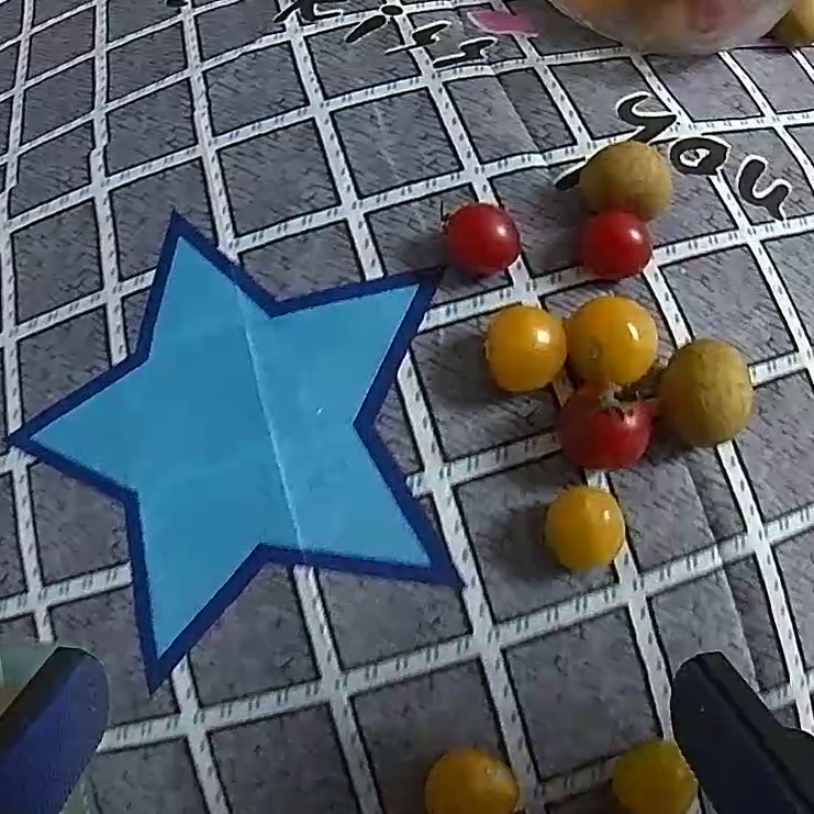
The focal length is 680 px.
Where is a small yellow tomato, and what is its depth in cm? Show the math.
Position in the image: (528, 341)
Opposite edges: (525, 304), (525, 391)
Span in pixels = 391 - 304 = 87 px
Physical span ~ 2.2 cm
Depth = focal length * physical span / span in pixels = 680 * 2.2 / 87 = 17.2 cm
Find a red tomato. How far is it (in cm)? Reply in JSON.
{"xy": [479, 232], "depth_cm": 17.3}
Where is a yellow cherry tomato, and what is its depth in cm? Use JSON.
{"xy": [613, 341], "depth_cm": 15.8}
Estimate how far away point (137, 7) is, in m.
0.23
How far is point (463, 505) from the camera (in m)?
0.17
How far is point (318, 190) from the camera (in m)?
0.20
